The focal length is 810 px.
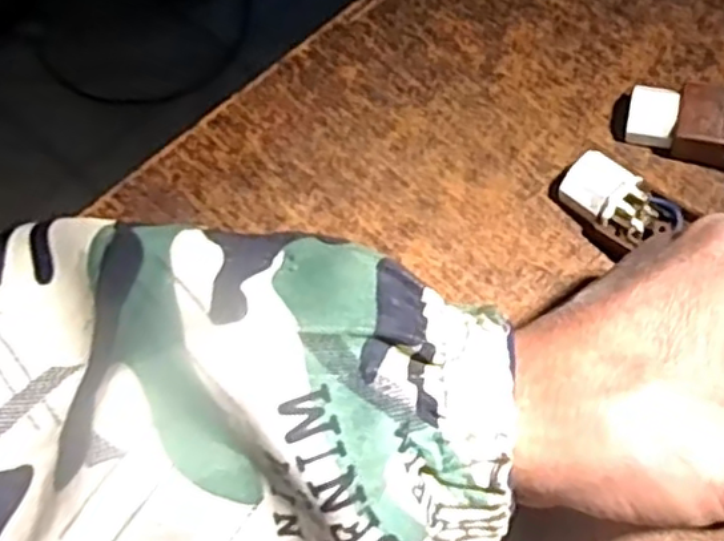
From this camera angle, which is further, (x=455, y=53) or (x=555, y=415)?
(x=455, y=53)

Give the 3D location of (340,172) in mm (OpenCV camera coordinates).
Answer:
(-7, -38, 314)

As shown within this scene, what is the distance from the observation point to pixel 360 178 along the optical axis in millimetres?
312

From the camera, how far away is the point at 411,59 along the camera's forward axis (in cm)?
32.9

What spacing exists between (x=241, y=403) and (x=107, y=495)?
36 mm

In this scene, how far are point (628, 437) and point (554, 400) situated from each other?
2.0cm

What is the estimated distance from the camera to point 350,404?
189 mm

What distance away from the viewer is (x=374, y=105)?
1.060 feet

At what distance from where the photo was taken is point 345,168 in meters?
0.314

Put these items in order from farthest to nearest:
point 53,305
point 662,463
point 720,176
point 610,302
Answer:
point 720,176
point 53,305
point 610,302
point 662,463

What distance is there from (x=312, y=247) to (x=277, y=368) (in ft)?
0.165

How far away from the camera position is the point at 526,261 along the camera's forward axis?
292mm

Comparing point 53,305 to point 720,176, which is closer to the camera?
point 53,305

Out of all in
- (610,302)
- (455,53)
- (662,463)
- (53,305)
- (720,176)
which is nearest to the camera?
(662,463)

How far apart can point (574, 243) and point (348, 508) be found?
5.86 inches

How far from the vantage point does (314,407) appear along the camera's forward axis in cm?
18.8

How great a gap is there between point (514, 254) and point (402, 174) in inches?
2.10

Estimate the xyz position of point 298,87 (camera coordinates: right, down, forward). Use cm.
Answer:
(-2.4, -7.3, 33.0)

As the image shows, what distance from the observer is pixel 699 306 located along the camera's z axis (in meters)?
0.198

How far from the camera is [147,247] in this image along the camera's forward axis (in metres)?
0.229

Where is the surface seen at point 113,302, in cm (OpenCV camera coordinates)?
(-6.1, 0.7, 22.2)

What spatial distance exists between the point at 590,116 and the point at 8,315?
0.683 feet

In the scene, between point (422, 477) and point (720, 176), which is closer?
point (422, 477)
